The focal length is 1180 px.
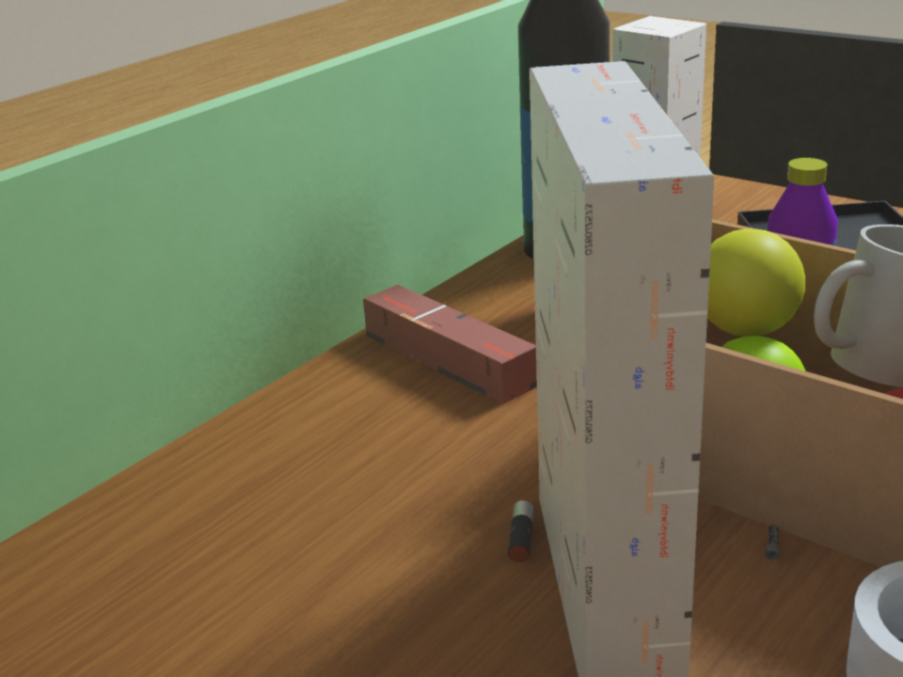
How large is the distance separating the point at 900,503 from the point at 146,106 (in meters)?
4.690

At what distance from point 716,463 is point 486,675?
0.228 m

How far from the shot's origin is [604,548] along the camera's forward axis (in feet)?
1.980

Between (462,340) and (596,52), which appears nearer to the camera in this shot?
(462,340)

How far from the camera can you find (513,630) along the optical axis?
71.7 cm

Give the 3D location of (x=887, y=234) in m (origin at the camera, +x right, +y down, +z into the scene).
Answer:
(0.304, -0.072, 0.823)

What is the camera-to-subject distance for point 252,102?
100.6cm

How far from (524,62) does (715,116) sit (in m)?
0.554

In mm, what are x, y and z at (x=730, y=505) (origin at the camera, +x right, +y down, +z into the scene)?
(191, 115, 810)

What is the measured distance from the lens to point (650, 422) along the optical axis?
571mm

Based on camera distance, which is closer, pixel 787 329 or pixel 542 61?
pixel 787 329

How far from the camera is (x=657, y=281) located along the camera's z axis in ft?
1.759

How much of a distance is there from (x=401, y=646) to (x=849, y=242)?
71.4 cm

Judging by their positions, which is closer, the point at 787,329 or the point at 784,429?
the point at 784,429

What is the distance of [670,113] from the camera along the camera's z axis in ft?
4.019

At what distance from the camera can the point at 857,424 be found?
721mm

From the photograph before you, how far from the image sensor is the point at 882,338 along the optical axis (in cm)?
78.3
